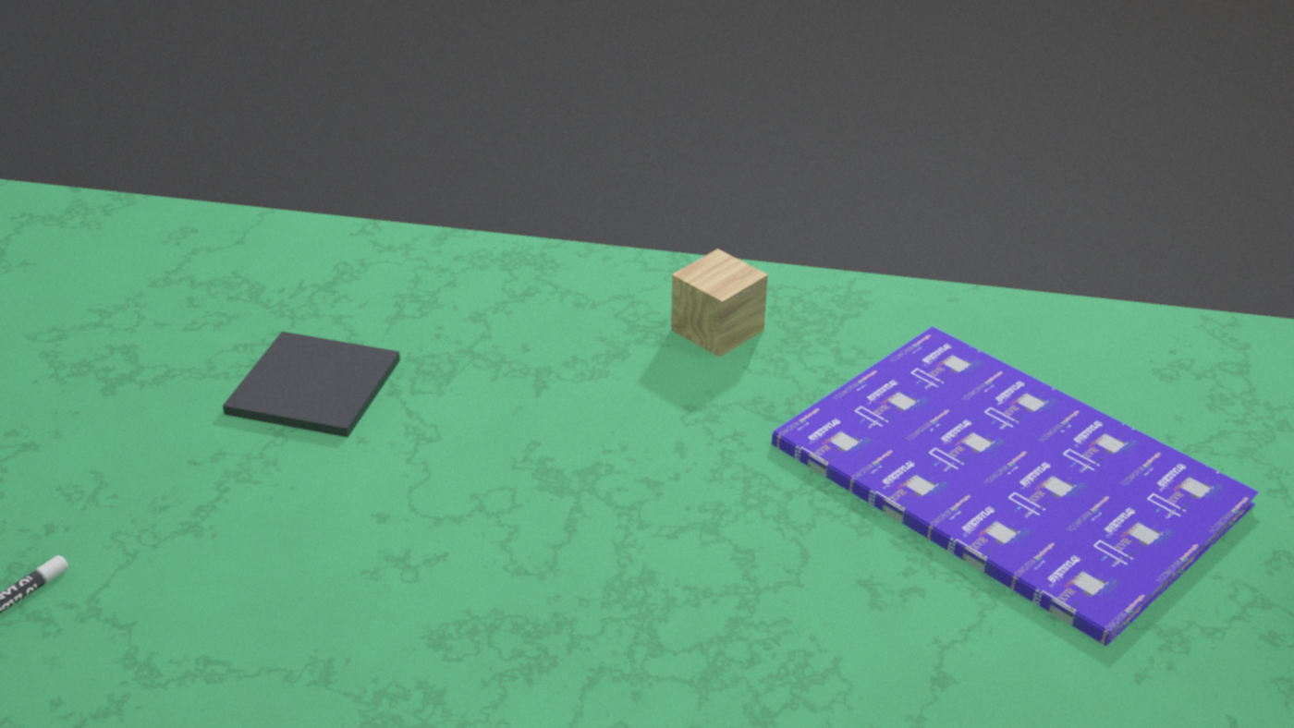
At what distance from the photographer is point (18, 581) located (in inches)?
30.21

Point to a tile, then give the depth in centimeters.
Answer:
(312,383), 90.1 centimeters

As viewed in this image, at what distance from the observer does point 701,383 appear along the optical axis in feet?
3.003

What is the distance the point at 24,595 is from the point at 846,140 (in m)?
1.921

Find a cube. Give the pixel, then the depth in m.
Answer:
(718,302), 0.915 m

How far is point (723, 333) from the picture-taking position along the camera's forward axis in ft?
3.045

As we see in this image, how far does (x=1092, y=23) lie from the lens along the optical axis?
9.502 ft

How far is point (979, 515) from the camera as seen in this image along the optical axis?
0.811 meters

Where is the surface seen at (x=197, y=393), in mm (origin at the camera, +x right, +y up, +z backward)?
(-258, -17, -904)

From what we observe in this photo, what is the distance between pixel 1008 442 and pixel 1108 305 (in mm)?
175

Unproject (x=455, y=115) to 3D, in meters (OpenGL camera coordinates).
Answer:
(-0.314, 0.408, -2.582)

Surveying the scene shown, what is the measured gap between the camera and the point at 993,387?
0.900 metres

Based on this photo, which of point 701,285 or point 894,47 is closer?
point 701,285

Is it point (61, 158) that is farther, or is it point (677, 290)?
point (61, 158)

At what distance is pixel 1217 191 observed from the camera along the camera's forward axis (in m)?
2.401

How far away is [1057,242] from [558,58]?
37.73 inches

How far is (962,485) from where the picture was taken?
0.830 meters

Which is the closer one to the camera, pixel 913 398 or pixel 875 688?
pixel 875 688

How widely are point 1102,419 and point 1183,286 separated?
1406 millimetres
